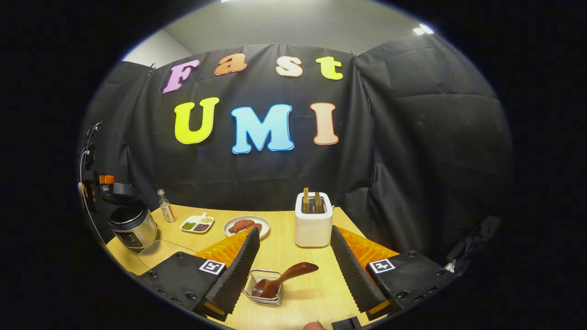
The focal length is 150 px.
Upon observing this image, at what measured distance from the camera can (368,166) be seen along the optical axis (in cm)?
92.8

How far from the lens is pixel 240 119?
2.695 ft

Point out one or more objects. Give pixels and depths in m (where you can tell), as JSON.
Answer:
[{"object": "small divided dish", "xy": [196, 223], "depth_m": 0.563}, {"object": "counter", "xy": [317, 298]}, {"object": "brown spoon", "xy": [265, 287]}]

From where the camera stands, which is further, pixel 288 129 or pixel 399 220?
pixel 288 129

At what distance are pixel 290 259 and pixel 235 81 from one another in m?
1.147

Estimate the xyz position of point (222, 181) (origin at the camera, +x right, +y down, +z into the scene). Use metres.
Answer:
(-0.447, 0.096, 0.840)

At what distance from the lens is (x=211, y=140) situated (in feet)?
2.600

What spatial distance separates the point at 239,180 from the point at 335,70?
1216mm

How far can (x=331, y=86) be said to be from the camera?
0.932 metres

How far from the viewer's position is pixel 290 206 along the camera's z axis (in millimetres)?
950

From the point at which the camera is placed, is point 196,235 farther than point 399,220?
No

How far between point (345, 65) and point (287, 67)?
0.533 m

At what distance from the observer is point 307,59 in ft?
2.894

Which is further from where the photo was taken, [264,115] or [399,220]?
[264,115]

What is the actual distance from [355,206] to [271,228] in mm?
583

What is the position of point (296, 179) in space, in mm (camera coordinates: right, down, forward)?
(16, 85, 936)

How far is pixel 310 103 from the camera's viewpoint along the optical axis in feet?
2.994

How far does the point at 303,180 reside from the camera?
945 millimetres
